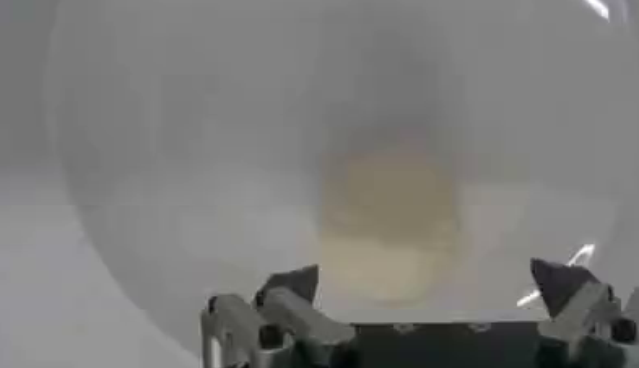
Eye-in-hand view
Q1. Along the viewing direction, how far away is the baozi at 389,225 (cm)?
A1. approximately 29.9cm

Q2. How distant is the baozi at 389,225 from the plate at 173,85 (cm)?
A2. approximately 13.5cm

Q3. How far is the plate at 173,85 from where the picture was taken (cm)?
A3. approximately 27.4cm

